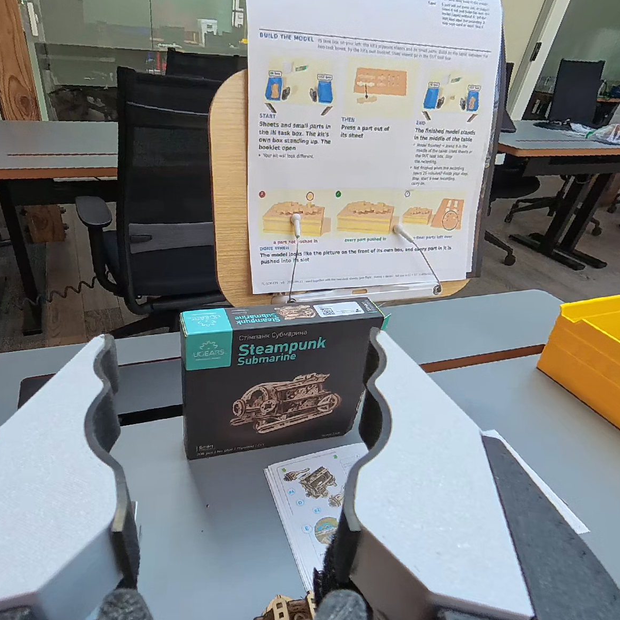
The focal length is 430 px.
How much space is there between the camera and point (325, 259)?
502 mm

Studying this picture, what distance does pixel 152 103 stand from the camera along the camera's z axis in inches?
41.25

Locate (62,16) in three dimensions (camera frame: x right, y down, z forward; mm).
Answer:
(-1892, -2161, 3286)

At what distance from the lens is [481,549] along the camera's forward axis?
0.067 meters

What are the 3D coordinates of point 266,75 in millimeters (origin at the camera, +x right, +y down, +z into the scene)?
(-48, -216, 439)

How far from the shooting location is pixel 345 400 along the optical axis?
473 mm

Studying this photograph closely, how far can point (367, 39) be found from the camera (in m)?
0.478

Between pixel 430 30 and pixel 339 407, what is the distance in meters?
0.398

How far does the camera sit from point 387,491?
0.076 meters

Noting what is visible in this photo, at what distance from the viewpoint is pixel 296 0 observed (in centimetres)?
44.5

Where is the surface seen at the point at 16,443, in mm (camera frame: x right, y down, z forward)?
(-60, 27, 76)

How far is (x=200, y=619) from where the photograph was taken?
11.94 inches

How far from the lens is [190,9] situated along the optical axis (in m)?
3.677
